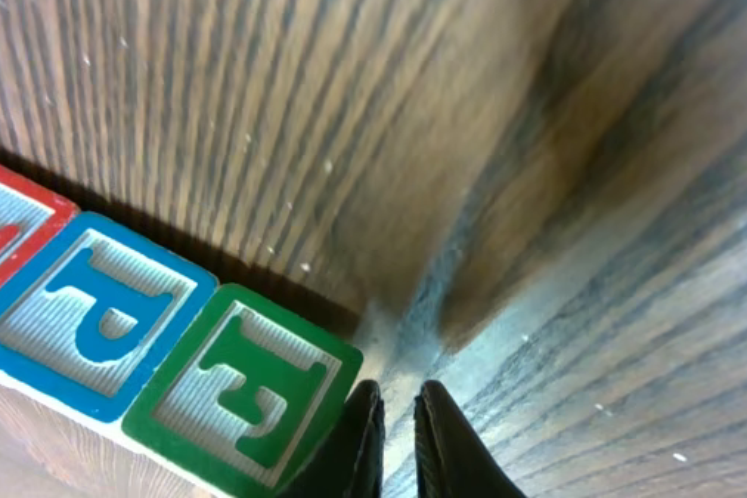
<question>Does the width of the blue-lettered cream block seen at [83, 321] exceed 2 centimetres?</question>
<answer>yes</answer>
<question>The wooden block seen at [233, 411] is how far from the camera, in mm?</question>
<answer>85 millimetres</answer>
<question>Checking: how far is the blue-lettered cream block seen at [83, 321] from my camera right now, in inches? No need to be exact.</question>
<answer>3 inches</answer>
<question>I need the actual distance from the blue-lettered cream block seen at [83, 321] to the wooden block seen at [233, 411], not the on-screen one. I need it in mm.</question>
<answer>32 millimetres</answer>
